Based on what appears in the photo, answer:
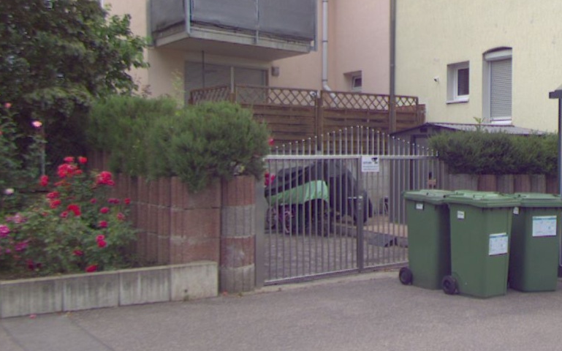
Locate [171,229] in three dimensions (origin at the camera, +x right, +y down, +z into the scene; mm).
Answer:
(-1093, 537, 7817)

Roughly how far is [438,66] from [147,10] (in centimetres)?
638

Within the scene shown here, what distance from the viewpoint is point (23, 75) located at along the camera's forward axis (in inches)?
405

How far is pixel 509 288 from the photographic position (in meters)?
7.73

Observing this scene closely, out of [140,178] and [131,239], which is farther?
[140,178]

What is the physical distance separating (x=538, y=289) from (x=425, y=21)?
9.69 metres

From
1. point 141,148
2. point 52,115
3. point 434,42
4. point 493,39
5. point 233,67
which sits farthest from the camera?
point 233,67

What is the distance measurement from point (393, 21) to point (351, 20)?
1.97 metres

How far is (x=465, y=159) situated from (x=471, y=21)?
606 cm

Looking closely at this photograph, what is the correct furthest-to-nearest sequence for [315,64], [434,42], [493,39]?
[315,64], [434,42], [493,39]

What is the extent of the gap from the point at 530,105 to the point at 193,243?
8277 mm

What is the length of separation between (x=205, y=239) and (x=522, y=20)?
342 inches

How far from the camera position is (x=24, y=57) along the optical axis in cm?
1011

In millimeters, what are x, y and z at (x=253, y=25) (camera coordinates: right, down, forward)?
(-510, -2995, 15354)

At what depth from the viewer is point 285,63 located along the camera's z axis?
60.8 ft

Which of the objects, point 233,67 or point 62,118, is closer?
point 62,118

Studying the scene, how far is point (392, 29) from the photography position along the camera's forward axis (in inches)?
675

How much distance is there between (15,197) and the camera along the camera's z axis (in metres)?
8.77

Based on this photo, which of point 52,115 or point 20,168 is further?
point 52,115

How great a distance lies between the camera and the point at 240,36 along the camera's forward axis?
1525 cm

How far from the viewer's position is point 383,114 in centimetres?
1567

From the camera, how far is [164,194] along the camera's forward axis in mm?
7946

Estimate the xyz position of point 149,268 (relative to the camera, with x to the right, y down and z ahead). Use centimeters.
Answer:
(-122, 86, 727)
